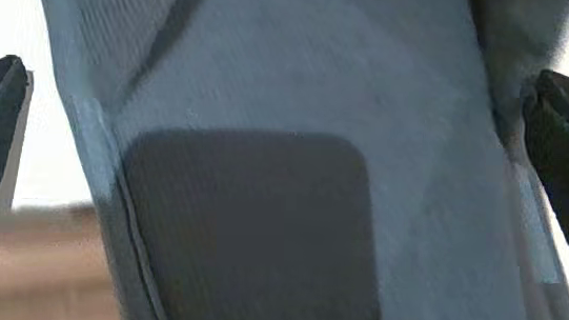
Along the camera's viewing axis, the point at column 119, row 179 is 12 centimeters out.
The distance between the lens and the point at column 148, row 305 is 12 centimeters.
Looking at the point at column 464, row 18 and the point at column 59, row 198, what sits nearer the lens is the point at column 59, row 198.
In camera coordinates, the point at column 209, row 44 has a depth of 14 centimeters.
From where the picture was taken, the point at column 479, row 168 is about 14 centimeters away.
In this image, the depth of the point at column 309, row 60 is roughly 14 centimeters.
